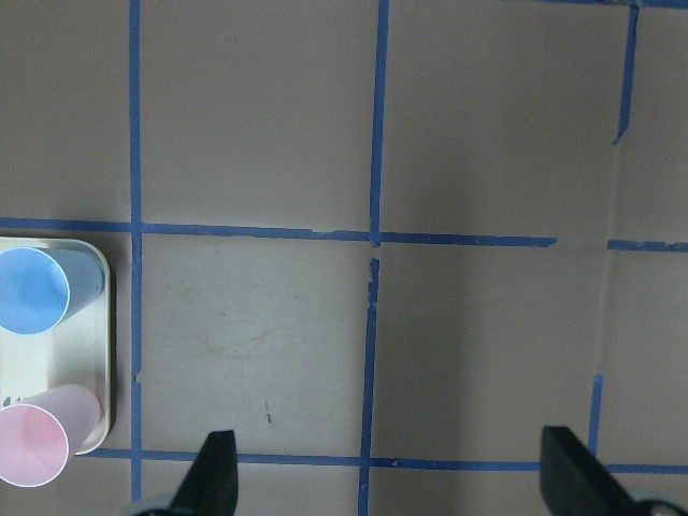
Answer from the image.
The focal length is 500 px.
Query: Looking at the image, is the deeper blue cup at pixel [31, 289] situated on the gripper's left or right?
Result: Left
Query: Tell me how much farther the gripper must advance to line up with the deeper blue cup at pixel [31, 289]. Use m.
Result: 0.315 m
